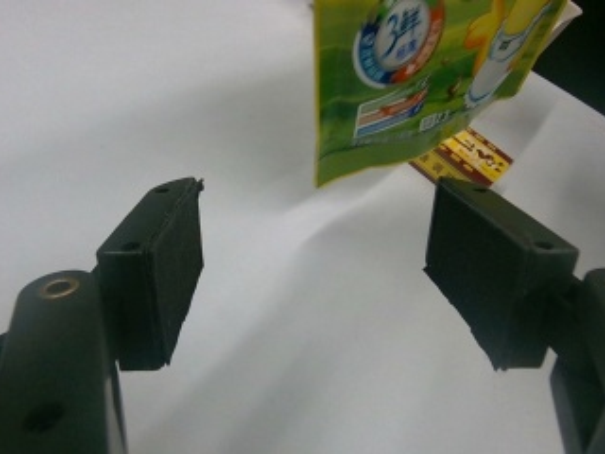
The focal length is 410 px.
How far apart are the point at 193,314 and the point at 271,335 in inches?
1.39

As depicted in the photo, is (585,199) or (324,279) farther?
(585,199)

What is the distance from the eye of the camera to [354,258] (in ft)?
0.75

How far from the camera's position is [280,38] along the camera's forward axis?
14.37 inches

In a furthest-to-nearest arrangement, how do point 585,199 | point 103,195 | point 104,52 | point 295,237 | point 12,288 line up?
point 585,199 → point 104,52 → point 295,237 → point 103,195 → point 12,288

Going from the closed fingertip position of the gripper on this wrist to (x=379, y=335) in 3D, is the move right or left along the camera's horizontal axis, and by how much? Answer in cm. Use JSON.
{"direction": "right", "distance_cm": 3.6}

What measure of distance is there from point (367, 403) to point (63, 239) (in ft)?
0.50

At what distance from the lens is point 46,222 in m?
0.18

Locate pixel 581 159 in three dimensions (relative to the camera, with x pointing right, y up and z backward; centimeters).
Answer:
(27.8, 6.7, -41.7)

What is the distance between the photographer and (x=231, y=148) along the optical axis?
251mm

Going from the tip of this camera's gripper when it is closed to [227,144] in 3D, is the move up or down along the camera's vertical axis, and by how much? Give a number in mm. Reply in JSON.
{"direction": "up", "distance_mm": 46}

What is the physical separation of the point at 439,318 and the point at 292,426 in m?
0.10

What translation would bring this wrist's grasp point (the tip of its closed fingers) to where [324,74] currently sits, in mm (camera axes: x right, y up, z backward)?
(8, 57, -60)

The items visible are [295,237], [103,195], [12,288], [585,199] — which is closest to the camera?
[12,288]

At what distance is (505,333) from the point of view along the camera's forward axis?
0.07 meters

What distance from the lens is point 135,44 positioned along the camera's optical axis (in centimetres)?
28.7

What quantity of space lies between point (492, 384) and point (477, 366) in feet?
0.04

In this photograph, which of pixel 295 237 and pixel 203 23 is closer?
pixel 295 237

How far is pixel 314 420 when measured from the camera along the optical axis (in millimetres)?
166

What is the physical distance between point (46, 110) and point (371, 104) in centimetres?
17.5

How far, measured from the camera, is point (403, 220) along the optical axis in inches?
10.42

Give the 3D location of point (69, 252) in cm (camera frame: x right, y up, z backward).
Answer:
(-10.1, -1.1, -17.4)

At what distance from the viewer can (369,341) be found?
198mm

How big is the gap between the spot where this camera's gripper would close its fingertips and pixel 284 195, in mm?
135

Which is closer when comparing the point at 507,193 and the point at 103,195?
the point at 103,195

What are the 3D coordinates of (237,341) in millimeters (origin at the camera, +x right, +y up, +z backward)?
(-28, -49, -175)
